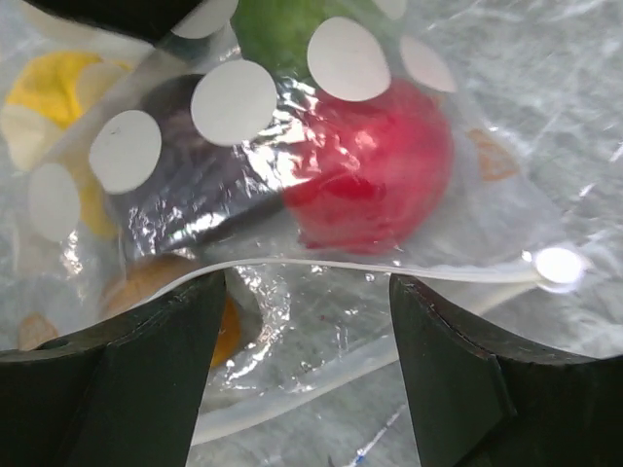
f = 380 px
- closer one? the spot at 326,192 / the spot at 515,139
- The spot at 326,192.
- I'm trying to figure out if the spot at 519,255 or the spot at 159,357 is closer to the camera. Which?
- The spot at 159,357.
- What's the camera depth reading for the spot at 165,313?
- About 9.7 cm.
- Tell me the distance from the viewpoint to the spot at 142,335.
- About 8.3 cm.
- how far between the spot at 515,139 and the spot at 159,357
- About 20.0 cm.
- Please verify whether the lens is less than 5.5 cm from the spot at 415,150. Return a boolean.
- False
- For the log: distance between the spot at 142,335 and the spot at 165,313?
- About 1.4 cm.
